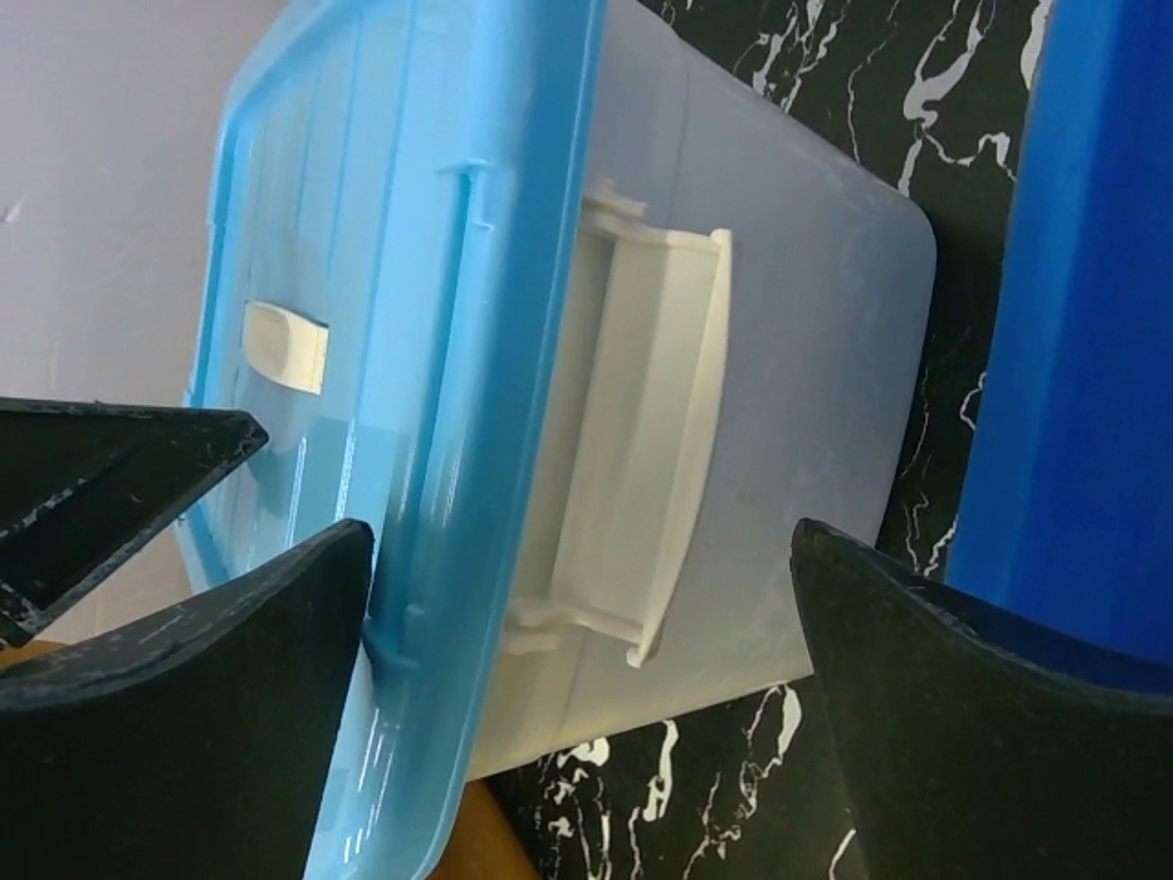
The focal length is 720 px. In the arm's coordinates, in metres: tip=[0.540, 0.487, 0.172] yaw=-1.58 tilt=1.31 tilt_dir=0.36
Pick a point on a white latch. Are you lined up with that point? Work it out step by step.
White latch: pixel (642, 457)
Where the gripper would land if it went straight down: (585, 541)
Gap right in the image ≈ 0.007 m
Gap up in the image ≈ 0.018 m
Image right, in the arm's axes = (cos(yaw), sin(yaw)) = (cos(-1.58), sin(-1.58)) = (-0.009, -1.000)
Image up, in the arm's axes = (-sin(yaw), cos(yaw)) = (1.000, -0.009)
Move = gap right × image right + gap up × image up = 0.007 × (-0.009, -1.000) + 0.018 × (1.000, -0.009) = (0.018, -0.007) m
New position = tip + move = (0.540, 0.487) + (0.018, -0.007) = (0.558, 0.480) m
Distance to move = √(0.018² + (-0.007)²) = 0.019 m
Lined up (within 0.02 m)? 0.019 < 0.02, so yes
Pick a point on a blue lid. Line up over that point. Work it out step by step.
Blue lid: pixel (396, 187)
Where the gripper would land if it went straight down: (585, 541)
Gap right in the image ≈ -0.013 m
Gap up in the image ≈ 0.075 m
Image right, in the arm's axes = (cos(yaw), sin(yaw)) = (cos(-1.58), sin(-1.58)) = (-0.009, -1.000)
Image up, in the arm's axes = (-sin(yaw), cos(yaw)) = (1.000, -0.009)
Move = gap right × image right + gap up × image up = -0.013 × (-0.009, -1.000) + 0.075 × (1.000, -0.009) = (0.075, 0.012) m
New position = tip + move = (0.540, 0.487) + (0.075, 0.012) = (0.615, 0.499) m
Distance to move = √(0.075² + 0.012²) = 0.076 m
Lined up before the move (within 0.02 m)? 0.076 ≥ 0.02, so no
